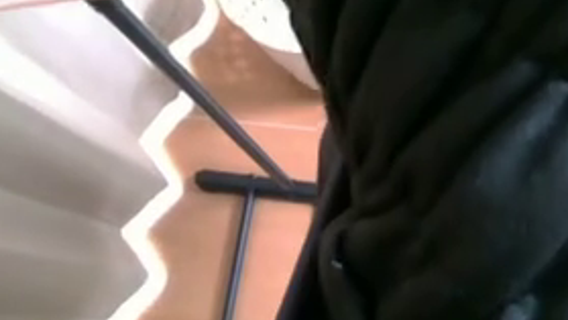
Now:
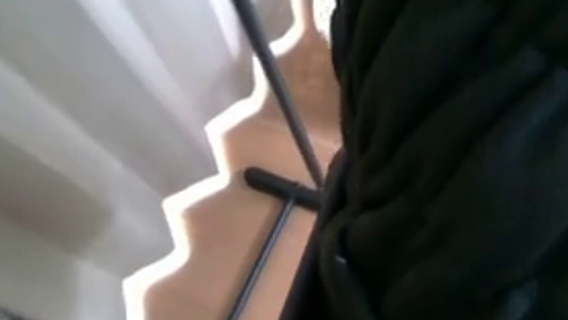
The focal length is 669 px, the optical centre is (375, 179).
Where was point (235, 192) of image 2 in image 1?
[191, 200]
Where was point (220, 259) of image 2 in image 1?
[197, 272]
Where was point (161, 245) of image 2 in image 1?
[134, 275]
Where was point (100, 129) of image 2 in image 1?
[28, 184]
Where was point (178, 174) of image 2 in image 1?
[128, 201]
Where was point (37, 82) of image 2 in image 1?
out of view
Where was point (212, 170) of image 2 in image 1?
[162, 183]
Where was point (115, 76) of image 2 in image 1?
[25, 126]
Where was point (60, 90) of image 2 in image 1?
out of view
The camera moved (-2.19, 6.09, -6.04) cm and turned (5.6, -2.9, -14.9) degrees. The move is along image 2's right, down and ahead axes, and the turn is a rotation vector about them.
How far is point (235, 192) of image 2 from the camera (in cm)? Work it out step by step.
Same point in image 1: (191, 200)
Lens distortion: small
Corrected for the turn = (191, 200) rotated by (-5.6, 2.9, 14.9) degrees = (218, 221)
Shift in y = 221 - 192 = 29 px
Pixels from centre = 221 - 179 = 42 px
Depth = (focal length * move down - pixels from centre * move ahead) / shift = (669 * 6.09 - 42 * (-6.04)) / 29 = (4074.21 - (-253.68)) / 29 = 4327.89 / 29 = 149.2 cm
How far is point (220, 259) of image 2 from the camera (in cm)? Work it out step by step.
Same point in image 1: (197, 272)
Lens distortion: small
Corrected for the turn = (197, 272) rotated by (-5.6, 2.9, 14.9) degrees = (204, 292)
Shift in y = 292 - 259 = 33 px
Pixels from centre = 292 - 179 = 113 px
Depth = (focal length * move down - pixels from centre * move ahead) / shift = (669 * 6.09 - 113 * (-6.04)) / 33 = (4074.21 - (-682.52)) / 33 = 4756.73 / 33 = 144.1 cm
